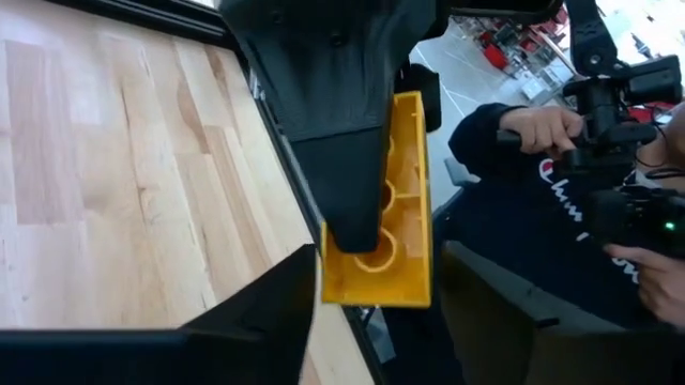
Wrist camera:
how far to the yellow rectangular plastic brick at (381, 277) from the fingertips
13 mm

